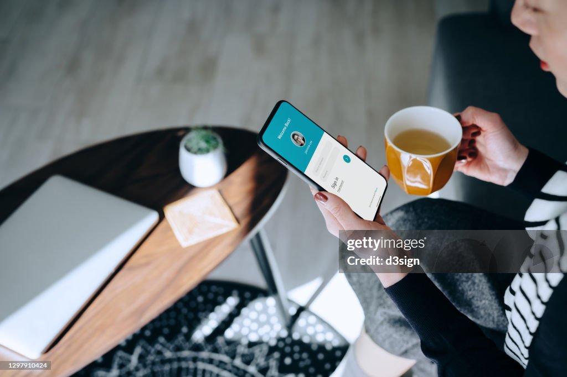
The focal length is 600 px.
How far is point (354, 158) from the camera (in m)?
0.668
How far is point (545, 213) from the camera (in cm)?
60.0
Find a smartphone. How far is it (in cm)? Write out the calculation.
Position in the image: (321, 159)
Edge pixels: (267, 118), (379, 203)
Size in the image = sqrt((379 - 267)^2 + (203 - 118)^2) = 141 px
True size ≈ 15.2 cm
Depth = focal length * true size / size in the image = 600 * 15.2 / 141 = 64.7 cm
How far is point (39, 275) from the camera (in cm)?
68.8
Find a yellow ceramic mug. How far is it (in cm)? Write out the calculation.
Position in the image: (422, 165)
Edge pixels: (417, 194), (427, 106)
Size in the image = sqrt((427 - 417)^2 + (194 - 106)^2) = 89 px
True size ≈ 9.6 cm
Depth = focal length * true size / size in the image = 600 * 9.6 / 89 = 64.7 cm
